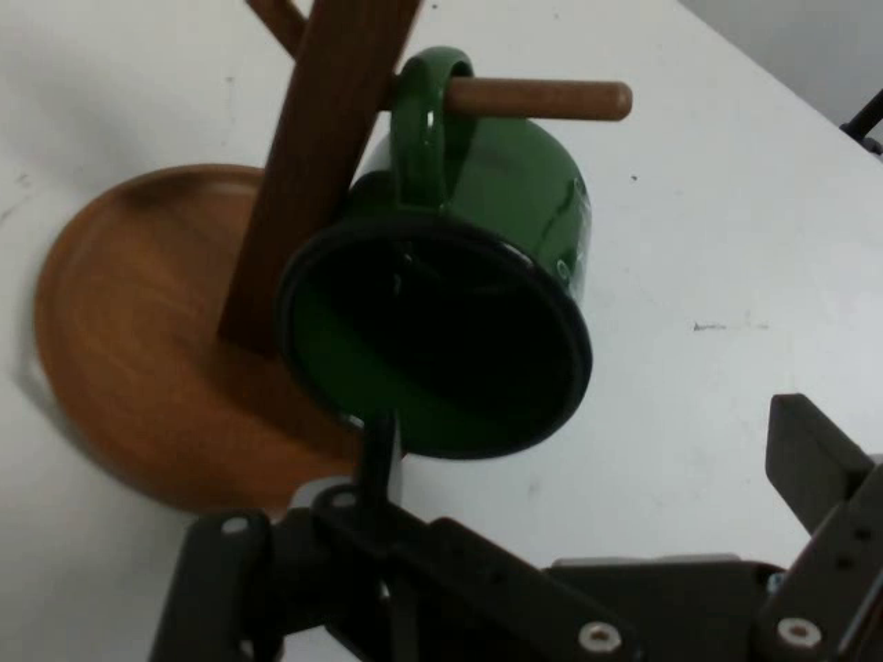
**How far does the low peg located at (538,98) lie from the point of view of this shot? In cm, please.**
20.0 cm, roughly.

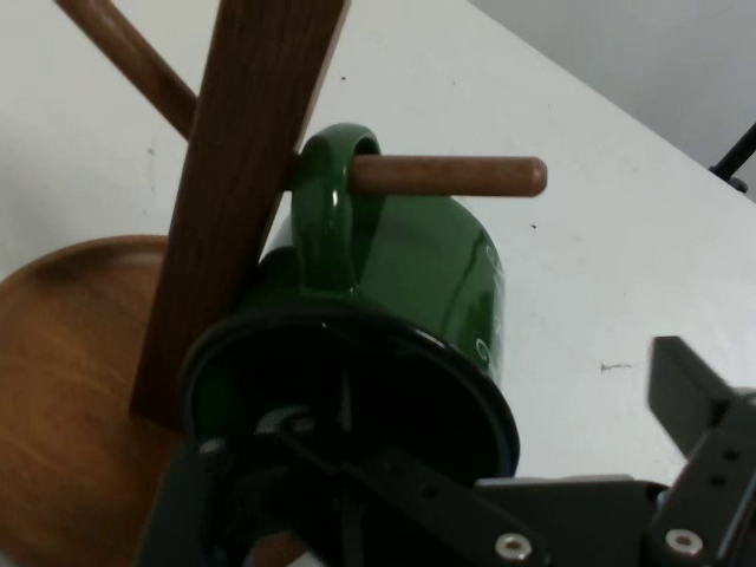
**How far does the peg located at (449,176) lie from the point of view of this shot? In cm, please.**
16.1 cm, roughly.

